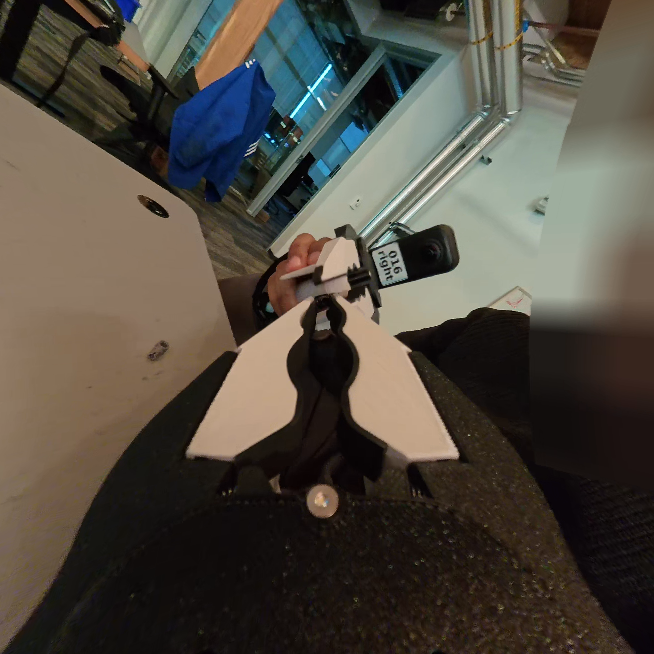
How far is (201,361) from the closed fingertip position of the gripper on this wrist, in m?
0.125

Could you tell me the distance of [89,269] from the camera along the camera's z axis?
0.641ft

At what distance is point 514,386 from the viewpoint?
0.293 m

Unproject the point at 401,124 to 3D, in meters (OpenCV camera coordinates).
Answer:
(0.702, -1.911, 2.589)

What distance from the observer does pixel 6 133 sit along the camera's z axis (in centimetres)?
22.5

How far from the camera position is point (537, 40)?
2308 millimetres

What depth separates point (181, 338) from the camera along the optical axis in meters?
0.216

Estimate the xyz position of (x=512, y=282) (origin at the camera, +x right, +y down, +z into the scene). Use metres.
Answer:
(1.506, -0.364, 2.227)

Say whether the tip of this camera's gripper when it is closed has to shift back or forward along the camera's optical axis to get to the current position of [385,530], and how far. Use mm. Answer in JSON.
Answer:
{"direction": "back", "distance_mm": 104}

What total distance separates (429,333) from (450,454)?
0.409m

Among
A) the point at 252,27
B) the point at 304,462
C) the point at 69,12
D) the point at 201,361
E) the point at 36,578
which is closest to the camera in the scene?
the point at 36,578

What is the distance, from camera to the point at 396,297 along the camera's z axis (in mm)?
2743

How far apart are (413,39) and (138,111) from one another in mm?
2787

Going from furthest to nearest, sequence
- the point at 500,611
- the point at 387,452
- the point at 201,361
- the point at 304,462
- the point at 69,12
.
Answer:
the point at 69,12, the point at 304,462, the point at 201,361, the point at 387,452, the point at 500,611

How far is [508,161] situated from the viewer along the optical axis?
2.488 m

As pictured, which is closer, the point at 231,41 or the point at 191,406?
the point at 191,406

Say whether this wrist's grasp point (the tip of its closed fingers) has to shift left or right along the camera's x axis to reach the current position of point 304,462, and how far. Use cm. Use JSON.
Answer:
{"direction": "left", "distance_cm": 3.4}

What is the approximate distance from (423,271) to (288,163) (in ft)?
12.603

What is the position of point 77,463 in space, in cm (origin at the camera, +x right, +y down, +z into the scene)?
(-11.0, 6.0, 12.1)

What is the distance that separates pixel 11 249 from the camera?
16.3 centimetres

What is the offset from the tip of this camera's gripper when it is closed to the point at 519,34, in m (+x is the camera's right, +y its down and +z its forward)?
(1.352, -2.035, 1.773)

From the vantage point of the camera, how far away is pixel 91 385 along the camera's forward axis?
0.478ft

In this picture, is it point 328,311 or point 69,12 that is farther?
point 69,12

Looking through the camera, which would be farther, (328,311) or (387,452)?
(328,311)

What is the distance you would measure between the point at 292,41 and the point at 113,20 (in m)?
5.081

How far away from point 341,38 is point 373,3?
3.715 feet

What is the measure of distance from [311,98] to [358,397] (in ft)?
19.865
